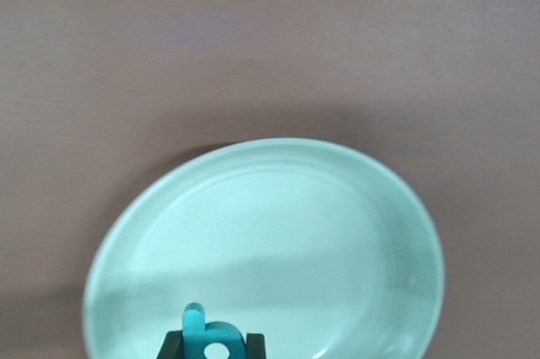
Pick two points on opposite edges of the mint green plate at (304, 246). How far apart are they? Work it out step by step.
True size ≈ 18.7 cm
Opposite edges: (95, 257), (443, 277)
Size in pixels = √((443 − 95)² + (277 − 257)²) = 349 px
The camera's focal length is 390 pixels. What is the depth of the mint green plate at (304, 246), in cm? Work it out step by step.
Depth = focal length × true size / size in pixels = 390 × 18.7 / 349 = 20.9 cm
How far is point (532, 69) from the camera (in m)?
0.22
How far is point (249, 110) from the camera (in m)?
0.20
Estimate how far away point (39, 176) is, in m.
0.19
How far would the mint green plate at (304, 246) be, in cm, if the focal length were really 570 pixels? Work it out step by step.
Depth = focal length × true size / size in pixels = 570 × 18.7 / 349 = 30.5 cm
